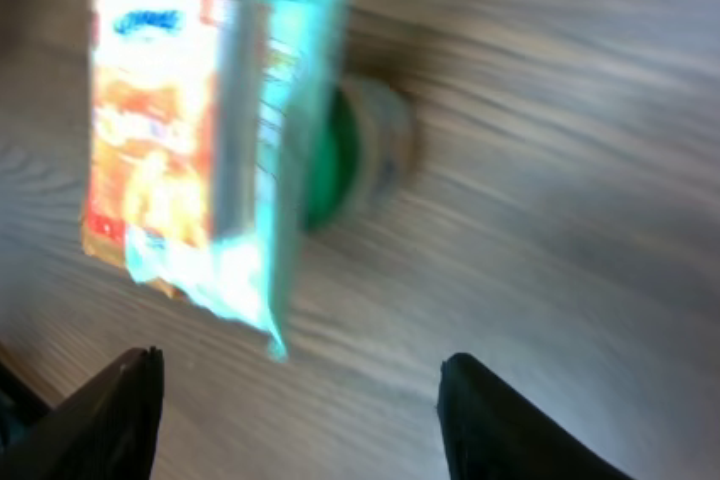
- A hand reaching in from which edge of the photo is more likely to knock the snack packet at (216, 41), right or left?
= left
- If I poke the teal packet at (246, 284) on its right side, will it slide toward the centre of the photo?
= no
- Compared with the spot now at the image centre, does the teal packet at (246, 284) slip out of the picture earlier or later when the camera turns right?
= earlier
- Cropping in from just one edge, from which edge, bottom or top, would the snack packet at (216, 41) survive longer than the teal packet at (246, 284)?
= bottom
